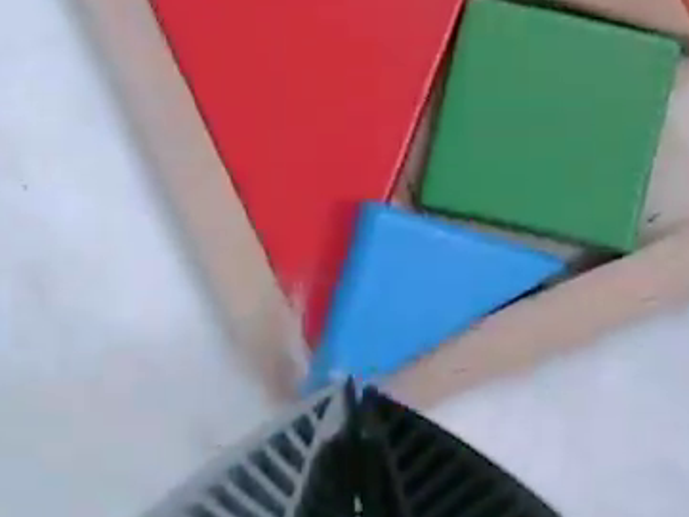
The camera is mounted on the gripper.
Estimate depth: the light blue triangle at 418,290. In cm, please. Maybe 13.9 cm.
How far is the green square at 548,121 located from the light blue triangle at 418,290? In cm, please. ~3.4 cm
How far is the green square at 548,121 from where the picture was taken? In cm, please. It's roughly 13.6 cm from the lens.
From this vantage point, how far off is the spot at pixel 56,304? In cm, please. 15.5 cm.
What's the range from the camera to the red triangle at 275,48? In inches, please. 5.5 in from the camera.
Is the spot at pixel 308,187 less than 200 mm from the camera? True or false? true
